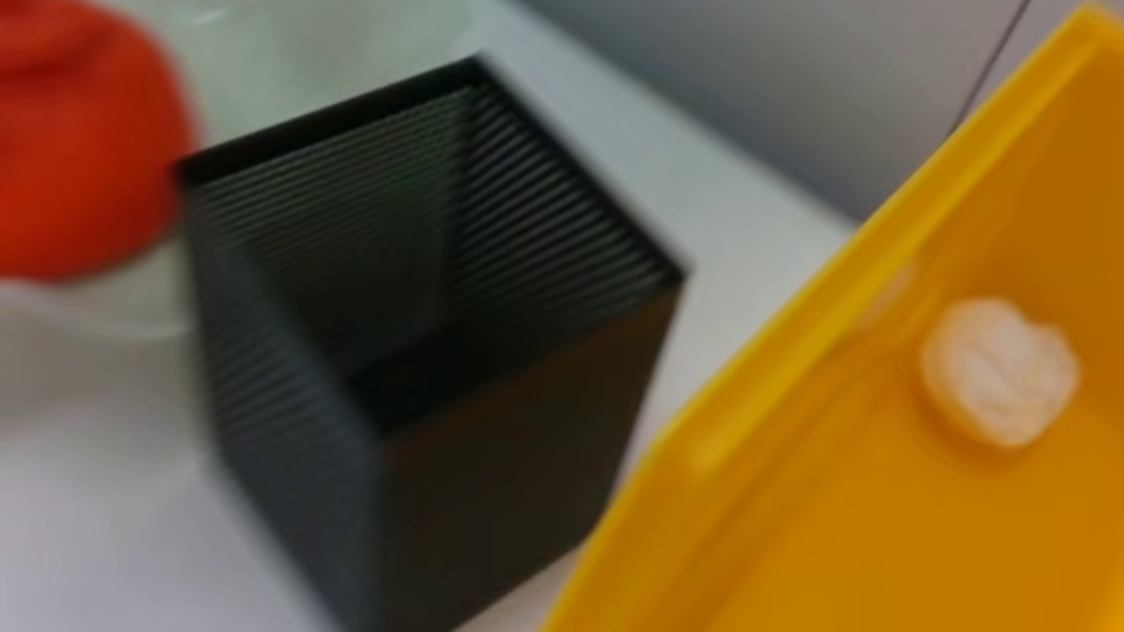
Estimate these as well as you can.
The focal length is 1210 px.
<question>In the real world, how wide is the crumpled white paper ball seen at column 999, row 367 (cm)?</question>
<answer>4.2 cm</answer>
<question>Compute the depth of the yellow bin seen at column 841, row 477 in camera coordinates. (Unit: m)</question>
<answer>0.328 m</answer>
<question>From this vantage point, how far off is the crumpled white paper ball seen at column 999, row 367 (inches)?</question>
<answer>13.5 in</answer>
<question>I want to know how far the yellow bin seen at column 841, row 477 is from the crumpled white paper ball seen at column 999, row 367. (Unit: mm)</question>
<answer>56 mm</answer>
